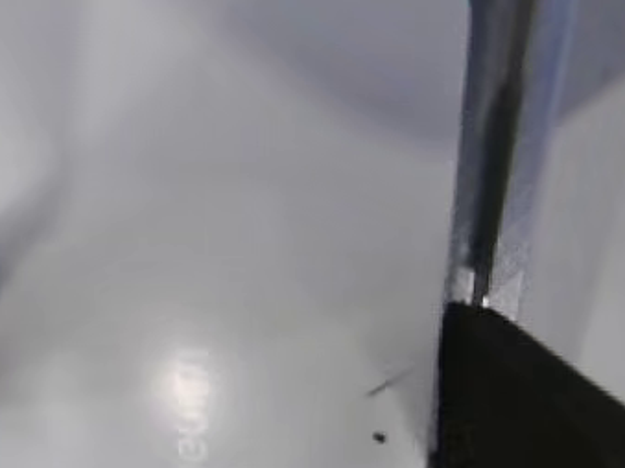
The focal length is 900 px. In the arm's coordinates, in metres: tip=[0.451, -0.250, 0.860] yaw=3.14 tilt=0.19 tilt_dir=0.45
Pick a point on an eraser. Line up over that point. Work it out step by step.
Eraser: at (216, 198)
Spot straight below the gripper: (174, 369)
Offset right in the image ≈ 0.005 m
Offset up in the image ≈ 0.027 m
Image right, in the arm's axes = (cos(yaw), sin(yaw)) = (cos(3.14), sin(3.14)) = (-1.000, 0.002)
Image up, in the arm's axes = (-sin(yaw), cos(yaw)) = (-0.002, -1.000)
Move = offset right * image right + offset up * image up = 0.005 * (-1.000, 0.002) + 0.027 * (-0.002, -1.000) = (-0.005, -0.027) m
Goal = tip + move = (0.451, -0.250) + (-0.005, -0.027) = (0.446, -0.277) m
Length of the move = sqrt((-0.005)^2 + (-0.027)^2) = 0.027 m
Lined up already (within 0.02 m)? 0.027 >= 0.02, so no
